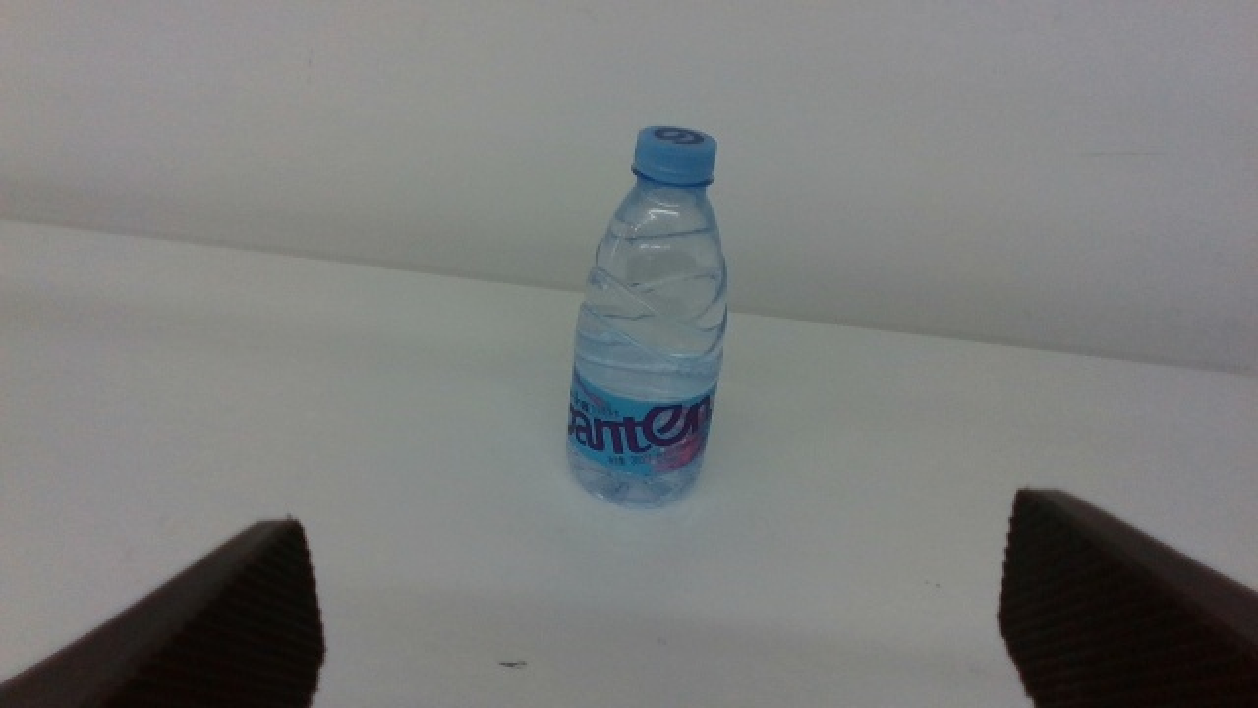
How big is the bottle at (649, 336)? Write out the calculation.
Real size: about 16.0 cm
Opposite edges: (632, 506), (672, 127)
Size in pixels = sqrt((672 - 632)^2 + (506 - 127)^2) = 381 px
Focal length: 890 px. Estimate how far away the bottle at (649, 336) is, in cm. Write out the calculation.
Depth = focal length * real size / size in pixels = 890 * 16.0 / 381 = 37.4 cm
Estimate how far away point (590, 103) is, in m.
0.598
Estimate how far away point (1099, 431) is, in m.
0.536
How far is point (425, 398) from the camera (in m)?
0.466
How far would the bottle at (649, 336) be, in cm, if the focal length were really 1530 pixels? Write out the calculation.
Depth = focal length * real size / size in pixels = 1530 * 16.0 / 381 = 64.3 cm
